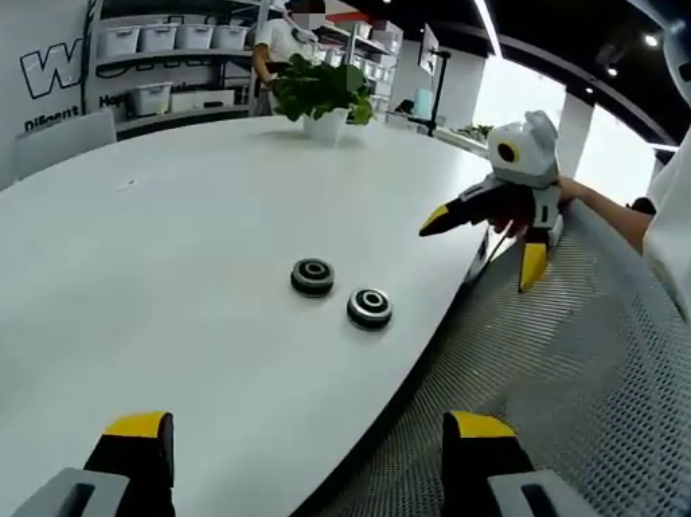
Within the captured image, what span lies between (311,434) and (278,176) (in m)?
0.49

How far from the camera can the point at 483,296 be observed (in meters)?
0.30

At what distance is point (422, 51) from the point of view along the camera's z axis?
1.61 m

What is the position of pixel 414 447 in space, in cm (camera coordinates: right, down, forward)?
(5.2, 12.9, 16.2)

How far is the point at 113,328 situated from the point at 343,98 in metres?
0.86

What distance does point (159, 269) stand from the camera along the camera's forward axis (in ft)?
0.87

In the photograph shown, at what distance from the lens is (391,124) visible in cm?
196.4

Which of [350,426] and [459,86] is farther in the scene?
[459,86]

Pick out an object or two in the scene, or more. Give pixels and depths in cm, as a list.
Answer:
- wheels [313,278]: 27.5 cm

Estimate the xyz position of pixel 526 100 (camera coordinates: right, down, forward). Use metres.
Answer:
(3.452, -3.062, 3.959)

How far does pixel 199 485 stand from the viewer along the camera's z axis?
0.11 metres

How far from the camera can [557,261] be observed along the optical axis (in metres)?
0.23

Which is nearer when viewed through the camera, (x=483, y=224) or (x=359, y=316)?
(x=359, y=316)

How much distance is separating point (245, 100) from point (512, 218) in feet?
9.53

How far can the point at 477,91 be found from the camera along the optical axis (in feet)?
14.50

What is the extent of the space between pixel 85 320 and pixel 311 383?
0.749 ft

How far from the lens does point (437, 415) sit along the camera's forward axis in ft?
0.60

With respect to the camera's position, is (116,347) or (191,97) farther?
(191,97)
